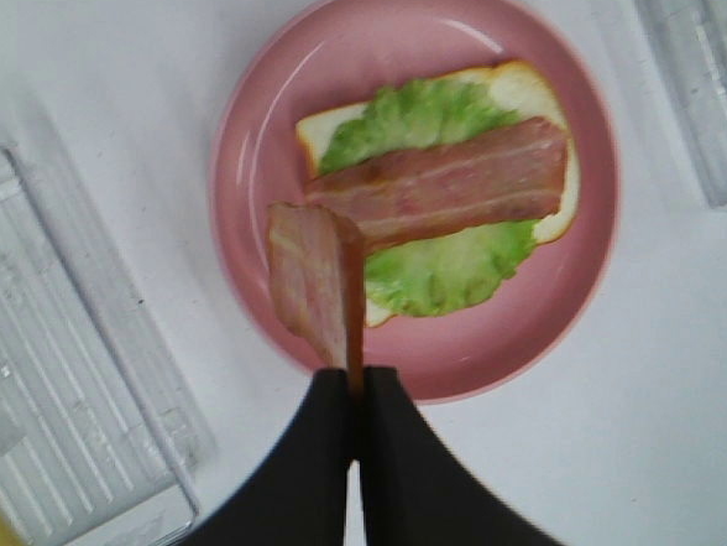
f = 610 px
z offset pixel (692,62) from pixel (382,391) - 22.6 centimeters
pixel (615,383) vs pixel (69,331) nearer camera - pixel (69,331)
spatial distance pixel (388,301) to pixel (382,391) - 19.9 centimeters
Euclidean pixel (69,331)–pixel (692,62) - 35.5 centimeters
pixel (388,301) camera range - 30.4 centimeters
